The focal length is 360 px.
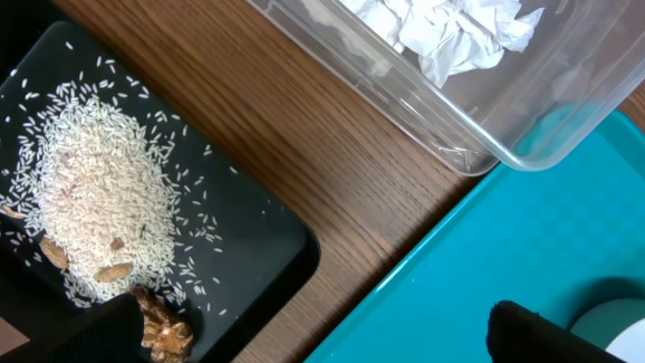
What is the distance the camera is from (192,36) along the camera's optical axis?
269 millimetres

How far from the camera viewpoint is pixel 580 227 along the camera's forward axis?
293mm

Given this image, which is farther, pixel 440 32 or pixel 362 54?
pixel 362 54

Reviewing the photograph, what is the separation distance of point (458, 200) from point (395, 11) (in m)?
0.148

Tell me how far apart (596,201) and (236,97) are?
297mm

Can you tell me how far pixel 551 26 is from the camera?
0.266 m

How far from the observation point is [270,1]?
26.5 centimetres

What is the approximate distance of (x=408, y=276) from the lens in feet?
0.950

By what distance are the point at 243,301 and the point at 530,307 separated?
0.234m

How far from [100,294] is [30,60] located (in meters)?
0.182

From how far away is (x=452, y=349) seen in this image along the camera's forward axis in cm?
29.6

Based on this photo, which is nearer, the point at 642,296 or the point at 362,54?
the point at 362,54

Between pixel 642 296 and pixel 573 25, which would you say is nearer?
pixel 573 25

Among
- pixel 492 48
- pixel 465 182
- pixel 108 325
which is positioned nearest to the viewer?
pixel 108 325

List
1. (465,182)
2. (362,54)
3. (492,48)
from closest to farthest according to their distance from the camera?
(492,48) → (362,54) → (465,182)

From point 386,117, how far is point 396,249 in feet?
0.341

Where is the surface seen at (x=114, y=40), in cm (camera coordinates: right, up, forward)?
(-15.5, 10.5, 26.7)

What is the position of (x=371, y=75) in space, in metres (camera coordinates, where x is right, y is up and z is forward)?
(0.035, 0.077, 0.267)

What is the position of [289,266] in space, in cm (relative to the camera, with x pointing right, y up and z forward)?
(-2.6, -6.7, 28.7)

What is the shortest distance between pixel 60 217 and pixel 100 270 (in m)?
0.051

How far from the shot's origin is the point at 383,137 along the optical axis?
0.922 ft

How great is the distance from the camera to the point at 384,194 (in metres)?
0.285

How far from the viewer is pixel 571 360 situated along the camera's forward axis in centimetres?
6.6
